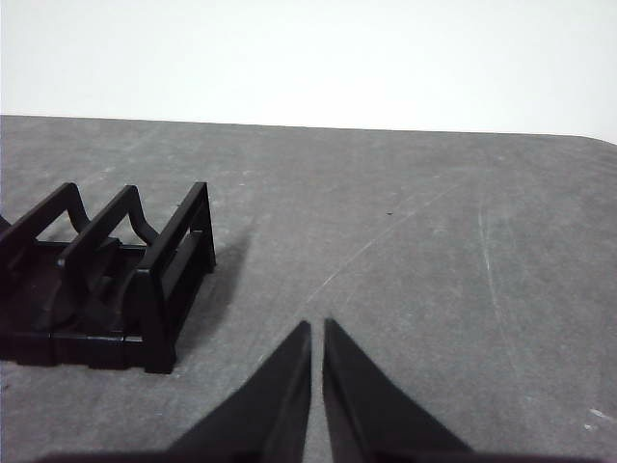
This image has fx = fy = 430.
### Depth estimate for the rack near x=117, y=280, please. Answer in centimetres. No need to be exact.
Depth: 34 centimetres.

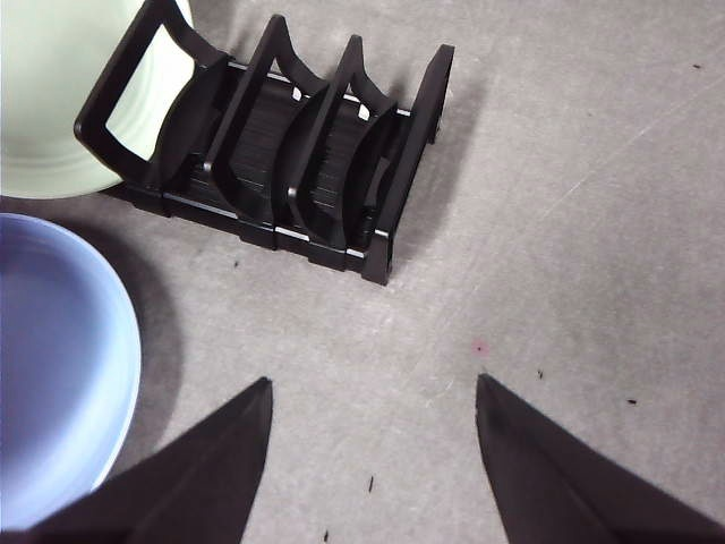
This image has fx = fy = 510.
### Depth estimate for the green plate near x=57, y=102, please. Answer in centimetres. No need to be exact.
Depth: 32 centimetres.

